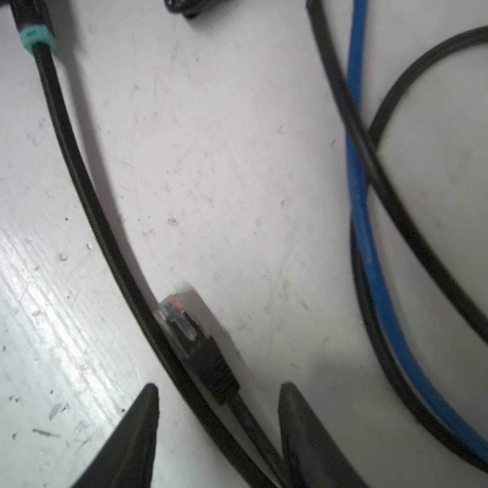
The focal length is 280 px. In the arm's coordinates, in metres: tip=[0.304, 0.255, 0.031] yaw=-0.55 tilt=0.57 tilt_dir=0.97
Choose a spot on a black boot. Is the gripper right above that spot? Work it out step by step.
Black boot: pixel (212, 367)
Spot straight below the gripper: (216, 383)
Error right in the image ≈ -0.002 m
Error up in the image ≈ 0.006 m
Image right, in the arm's axes = (cos(yaw), sin(yaw)) = (cos(-0.55), sin(-0.55)) = (0.853, -0.523)
Image up, in the arm's axes = (-sin(yaw), cos(yaw)) = (0.523, 0.853)
Move = error right · image right + error up · image up = -0.002 · (0.853, -0.523) + 0.006 · (0.523, 0.853) = (0.001, 0.006) m
New position = tip + move = (0.304, 0.255) + (0.001, 0.006) = (0.305, 0.261) m
Length of the move = √(0.001² + 0.006²) = 0.006 m
Lined up (within 0.02 m)? 0.006 < 0.02, so yes
